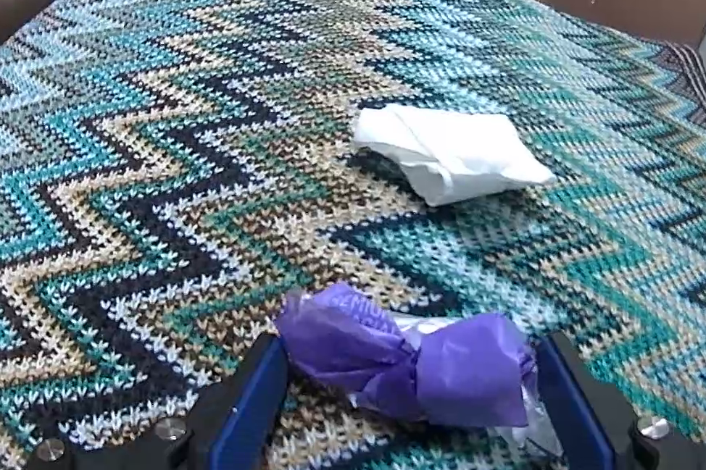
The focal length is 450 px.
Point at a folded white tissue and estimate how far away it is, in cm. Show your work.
Pixel: (455, 150)
Opposite edges: (370, 151), (547, 167)
Apparent size = sqrt((547 - 370)**2 + (167 - 151)**2) = 178 px
True size ~ 7.3 cm
Depth = focal length * true size / apparent size = 450 * 7.3 / 178 = 18.5 cm
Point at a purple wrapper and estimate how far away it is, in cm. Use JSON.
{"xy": [411, 371], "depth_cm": 10.5}
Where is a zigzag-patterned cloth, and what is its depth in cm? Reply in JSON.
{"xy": [128, 182], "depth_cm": 15.0}
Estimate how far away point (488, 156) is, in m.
0.18
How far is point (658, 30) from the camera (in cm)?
96.0
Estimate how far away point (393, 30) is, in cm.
27.8
